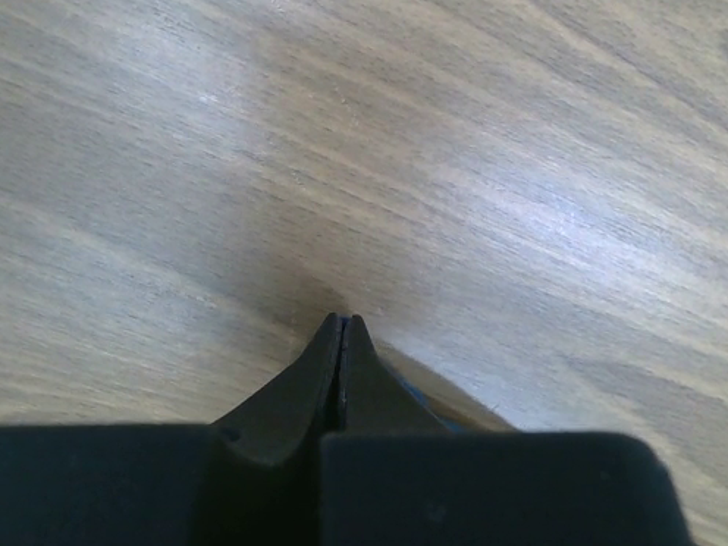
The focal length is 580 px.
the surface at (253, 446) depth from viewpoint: 6.9 cm
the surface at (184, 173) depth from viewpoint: 14.2 cm
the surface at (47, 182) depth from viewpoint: 14.0 cm
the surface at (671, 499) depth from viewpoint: 3.1 cm
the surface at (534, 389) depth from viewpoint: 16.8 cm
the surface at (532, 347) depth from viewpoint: 16.4 cm
